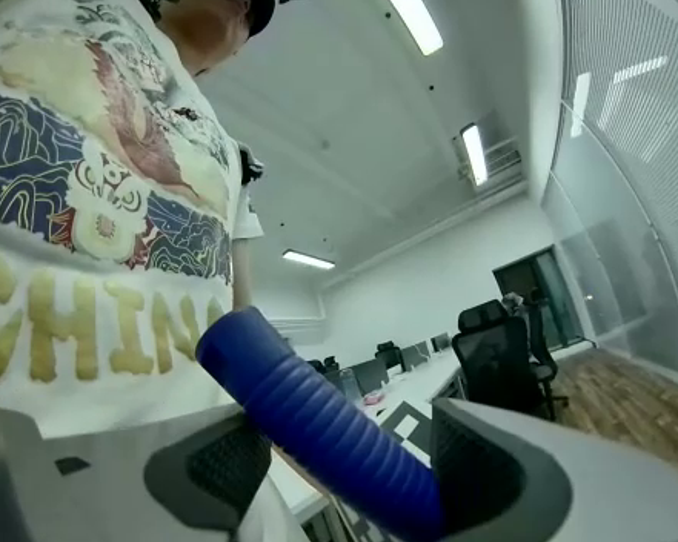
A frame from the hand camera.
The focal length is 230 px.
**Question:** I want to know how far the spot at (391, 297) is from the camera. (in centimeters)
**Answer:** Approx. 523.4 cm

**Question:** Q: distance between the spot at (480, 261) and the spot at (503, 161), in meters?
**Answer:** Approx. 1.951 m

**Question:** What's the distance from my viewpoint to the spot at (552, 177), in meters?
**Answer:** Approx. 2.361 m

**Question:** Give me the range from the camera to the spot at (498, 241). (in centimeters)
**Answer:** Approx. 400.3 cm

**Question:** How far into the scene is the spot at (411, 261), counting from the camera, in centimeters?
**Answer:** Approx. 505.3 cm

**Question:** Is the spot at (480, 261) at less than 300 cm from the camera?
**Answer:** No

